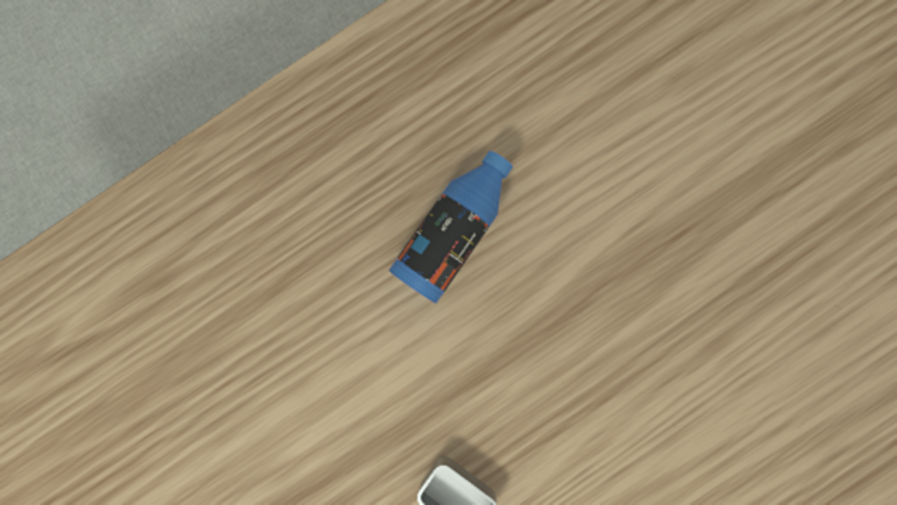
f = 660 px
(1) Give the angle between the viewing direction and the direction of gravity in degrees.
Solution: about 3°
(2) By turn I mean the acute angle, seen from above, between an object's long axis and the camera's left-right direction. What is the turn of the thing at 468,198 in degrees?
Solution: about 55°
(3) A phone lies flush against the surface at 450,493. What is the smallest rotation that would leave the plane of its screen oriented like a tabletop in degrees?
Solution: about 0°
